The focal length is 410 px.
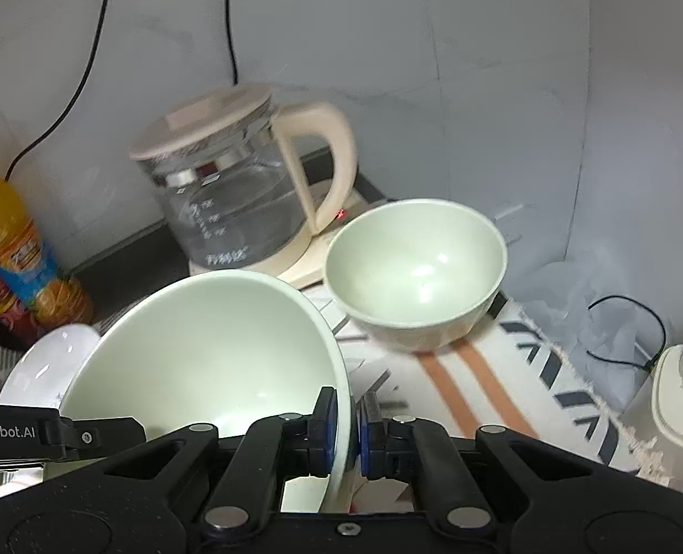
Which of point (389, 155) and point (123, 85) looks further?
point (389, 155)

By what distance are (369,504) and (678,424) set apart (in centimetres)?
50.7

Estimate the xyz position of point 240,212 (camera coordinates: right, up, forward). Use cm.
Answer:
(-8.8, 5.7, 35.0)

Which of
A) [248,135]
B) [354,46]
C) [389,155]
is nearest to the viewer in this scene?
[248,135]

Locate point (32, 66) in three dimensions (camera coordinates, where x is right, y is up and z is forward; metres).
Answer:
(-0.351, 0.247, 0.323)

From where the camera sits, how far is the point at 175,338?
0.574 ft

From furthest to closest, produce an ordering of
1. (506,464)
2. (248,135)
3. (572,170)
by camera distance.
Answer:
(572,170), (248,135), (506,464)

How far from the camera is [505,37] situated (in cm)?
54.4

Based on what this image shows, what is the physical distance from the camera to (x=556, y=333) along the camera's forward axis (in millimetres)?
796

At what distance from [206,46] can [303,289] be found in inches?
12.16

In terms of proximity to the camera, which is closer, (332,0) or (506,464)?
(506,464)

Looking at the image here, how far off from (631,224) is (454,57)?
533 millimetres

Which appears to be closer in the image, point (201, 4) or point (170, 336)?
point (170, 336)

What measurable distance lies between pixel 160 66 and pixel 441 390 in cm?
45.3

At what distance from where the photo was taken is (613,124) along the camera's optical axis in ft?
2.147

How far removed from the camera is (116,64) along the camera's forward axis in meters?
0.376

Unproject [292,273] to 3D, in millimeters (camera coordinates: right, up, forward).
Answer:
(-48, 4, 409)

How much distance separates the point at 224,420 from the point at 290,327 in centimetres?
6.7

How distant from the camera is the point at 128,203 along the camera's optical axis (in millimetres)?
484

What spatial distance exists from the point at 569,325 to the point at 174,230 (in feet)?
2.615

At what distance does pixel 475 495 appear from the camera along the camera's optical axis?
0.060 m

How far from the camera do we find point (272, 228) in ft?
1.238

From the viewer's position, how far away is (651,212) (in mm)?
653
